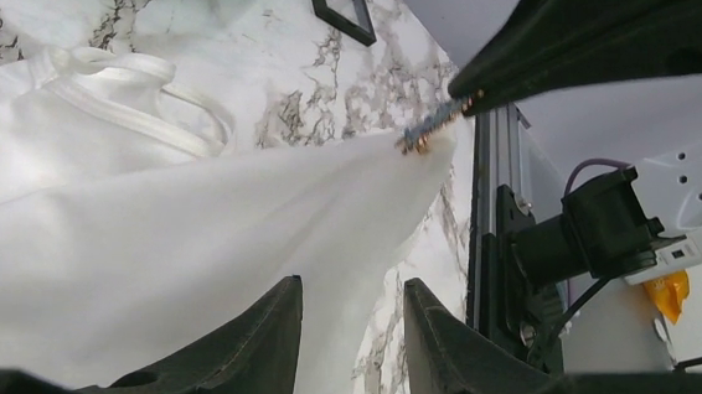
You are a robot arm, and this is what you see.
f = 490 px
1.6 cm forward along the gripper axis — would that still leave it short of the white garment at (x=123, y=243)?
=> Yes.
How far should the hand move laterally to line up with the white garment at (x=123, y=243)? In centimetres, please. Round it. Leave out the unit. Count right as positive.
=> -10
